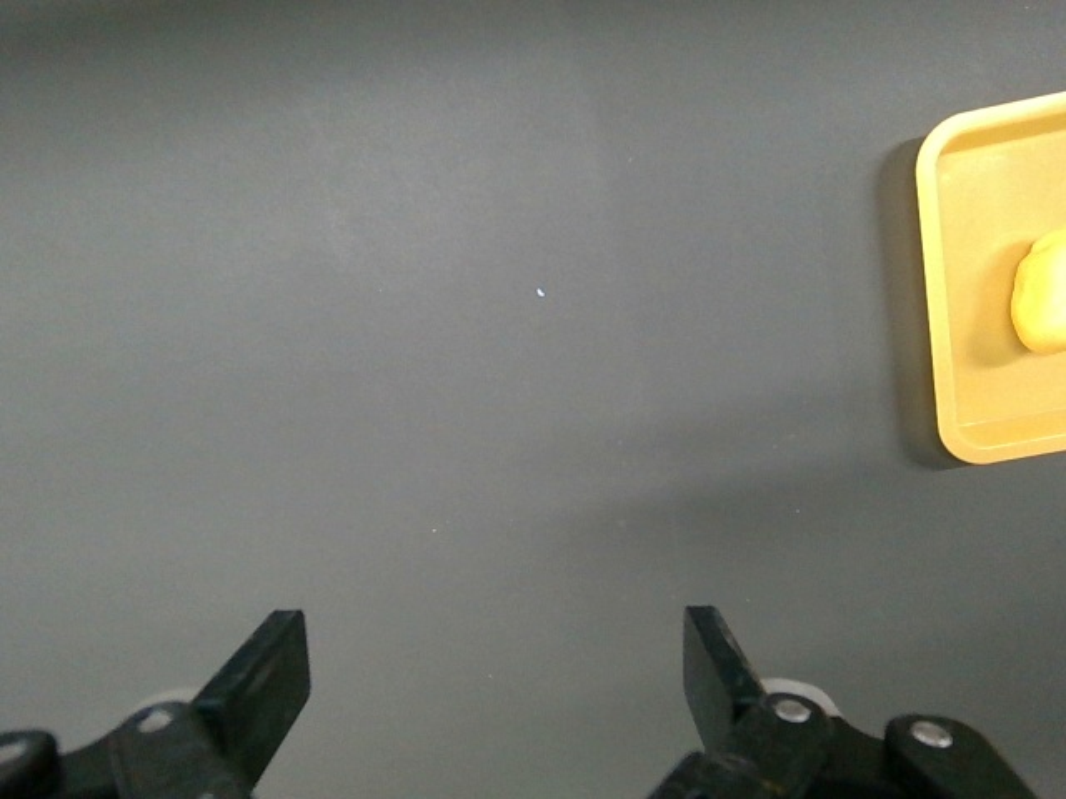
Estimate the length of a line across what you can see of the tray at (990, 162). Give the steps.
Actual size ≈ 26.4 cm
Edges: (991, 109), (991, 461)
Size in the image = 461 − 109 = 352 px
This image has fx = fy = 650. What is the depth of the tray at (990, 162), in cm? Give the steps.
Depth = focal length × actual size / size in the image = 650 × 26.4 / 352 = 48.8 cm
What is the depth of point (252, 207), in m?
0.514
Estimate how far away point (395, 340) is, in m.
0.529
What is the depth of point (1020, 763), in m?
0.576
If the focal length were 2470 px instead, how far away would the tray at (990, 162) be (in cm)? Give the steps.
Depth = focal length × actual size / size in the image = 2470 × 26.4 / 352 = 185.2 cm
